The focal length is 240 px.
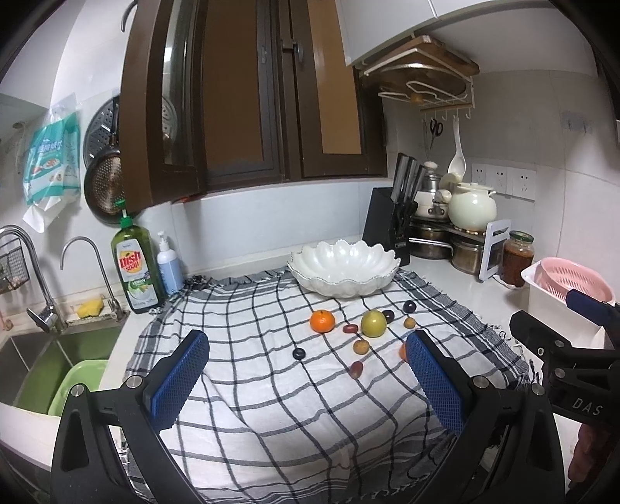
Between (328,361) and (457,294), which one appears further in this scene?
(457,294)

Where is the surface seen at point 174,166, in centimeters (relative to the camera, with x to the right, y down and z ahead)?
(-27.3, -19.9, 40.6)

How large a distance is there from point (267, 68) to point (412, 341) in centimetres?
92.3

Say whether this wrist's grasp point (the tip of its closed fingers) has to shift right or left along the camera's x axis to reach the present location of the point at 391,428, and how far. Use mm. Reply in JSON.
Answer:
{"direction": "right", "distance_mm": 105}

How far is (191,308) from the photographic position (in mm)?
536

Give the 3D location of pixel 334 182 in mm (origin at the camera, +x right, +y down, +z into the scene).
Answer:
(85, -259, 729)

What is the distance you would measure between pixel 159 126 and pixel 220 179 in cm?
40.8

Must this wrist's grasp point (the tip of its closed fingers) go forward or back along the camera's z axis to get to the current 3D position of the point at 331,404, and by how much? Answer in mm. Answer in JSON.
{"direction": "forward", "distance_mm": 149}

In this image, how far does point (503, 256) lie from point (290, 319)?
0.610 meters

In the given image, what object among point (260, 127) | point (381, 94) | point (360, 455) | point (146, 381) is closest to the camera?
point (146, 381)

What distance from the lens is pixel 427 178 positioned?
25.99 inches

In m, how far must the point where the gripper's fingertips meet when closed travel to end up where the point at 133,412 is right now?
0.099

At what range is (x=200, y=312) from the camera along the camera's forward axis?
518mm

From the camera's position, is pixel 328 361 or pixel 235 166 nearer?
pixel 328 361

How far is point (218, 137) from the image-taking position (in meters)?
0.680

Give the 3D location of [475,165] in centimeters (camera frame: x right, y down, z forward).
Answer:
(57.4, -33.6, 61.5)

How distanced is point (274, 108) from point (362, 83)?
312mm

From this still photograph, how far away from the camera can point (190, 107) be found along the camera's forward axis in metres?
0.471

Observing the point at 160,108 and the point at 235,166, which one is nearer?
the point at 160,108

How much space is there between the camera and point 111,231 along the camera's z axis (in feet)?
1.682

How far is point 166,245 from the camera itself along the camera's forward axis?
0.550m

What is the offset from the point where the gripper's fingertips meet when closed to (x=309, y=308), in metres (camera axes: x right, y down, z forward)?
(0.004, 0.064, 0.385)

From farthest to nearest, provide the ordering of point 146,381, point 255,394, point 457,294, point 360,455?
point 457,294 → point 255,394 → point 360,455 → point 146,381

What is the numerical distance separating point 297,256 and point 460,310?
1.431 feet

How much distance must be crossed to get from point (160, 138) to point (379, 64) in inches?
23.50

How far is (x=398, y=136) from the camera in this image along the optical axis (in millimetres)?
749

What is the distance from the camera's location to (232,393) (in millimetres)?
301
